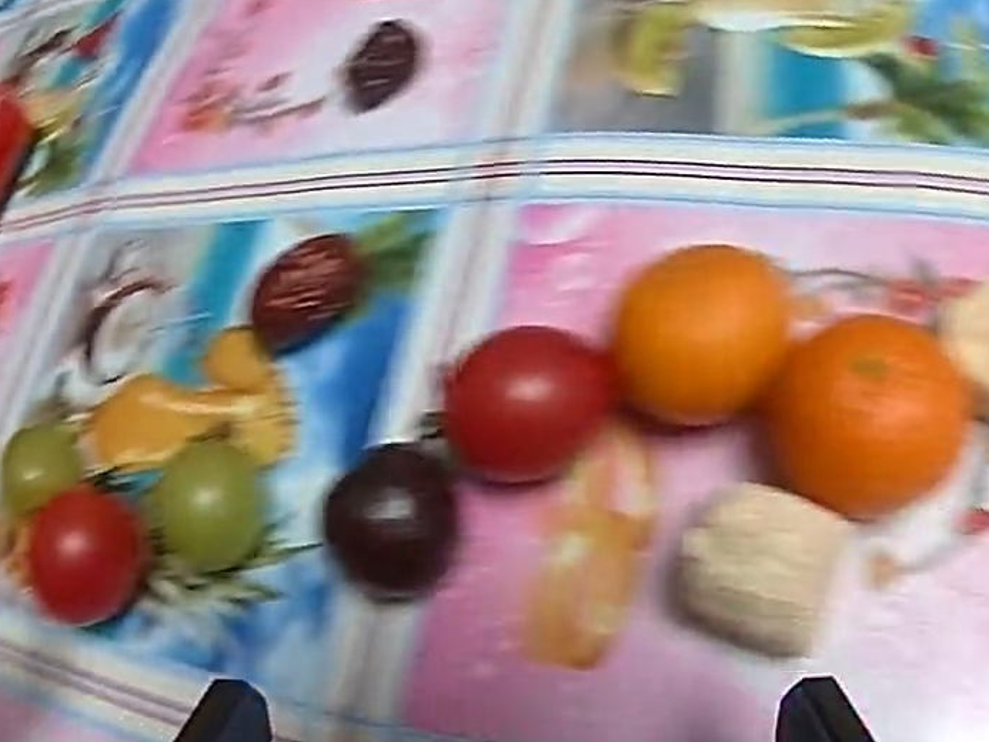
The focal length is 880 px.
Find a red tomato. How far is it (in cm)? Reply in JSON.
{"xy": [524, 403], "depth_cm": 15.4}
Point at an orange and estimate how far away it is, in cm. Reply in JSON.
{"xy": [865, 410], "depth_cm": 13.2}
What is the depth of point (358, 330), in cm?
20.4
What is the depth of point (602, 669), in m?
0.158
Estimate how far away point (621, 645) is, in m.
0.158
